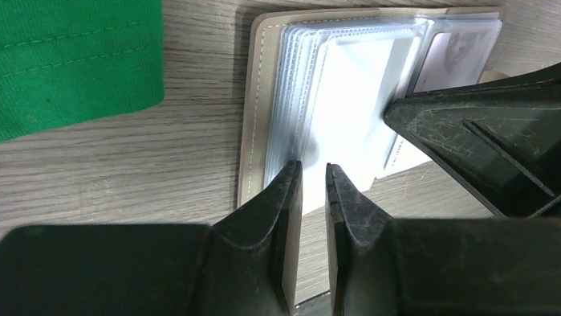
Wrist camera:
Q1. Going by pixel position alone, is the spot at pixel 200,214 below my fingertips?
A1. Yes.

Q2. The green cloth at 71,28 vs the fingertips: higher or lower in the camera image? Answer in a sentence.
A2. The green cloth at 71,28 is higher in the camera image.

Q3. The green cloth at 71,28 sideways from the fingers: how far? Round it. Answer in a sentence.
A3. Centering the tool tip on the green cloth at 71,28 calls for a sideways translation of 0.05 m to the left.

